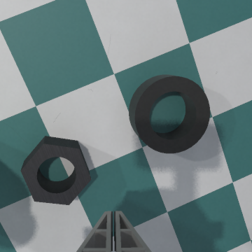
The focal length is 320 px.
Which one's nearer, the nut at (52, 188) or the spot at pixel (248, 199)? Answer: The nut at (52, 188).
Tell me the distance from the camera to the spot at pixel (64, 78). No need to be exact. Say it as you would aloud. Answer: Twenty-one centimetres.
Camera-wise, the spot at pixel (225, 199) or the spot at pixel (157, 35), which is closer? Answer: The spot at pixel (157, 35).
The spot at pixel (167, 161) is how far from the camera? No need to be exact. Say it as you would aloud. Answer: Twenty-four centimetres.
